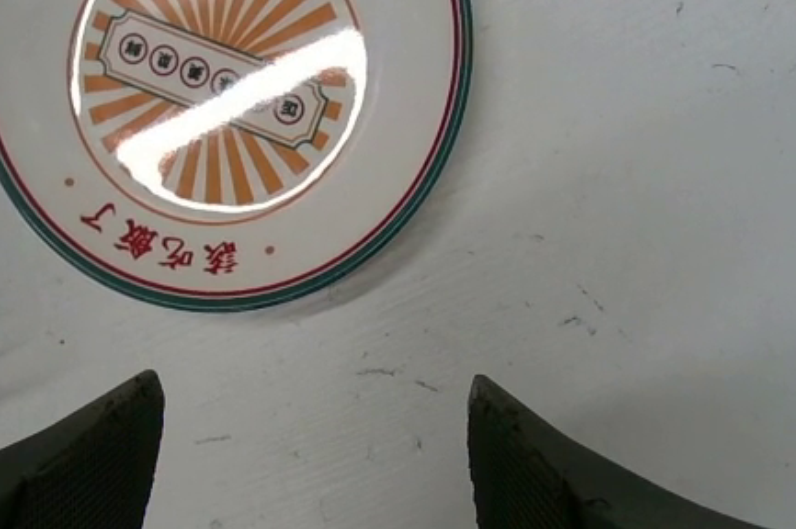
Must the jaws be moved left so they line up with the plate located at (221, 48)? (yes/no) yes
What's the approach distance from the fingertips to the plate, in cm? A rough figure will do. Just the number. 19
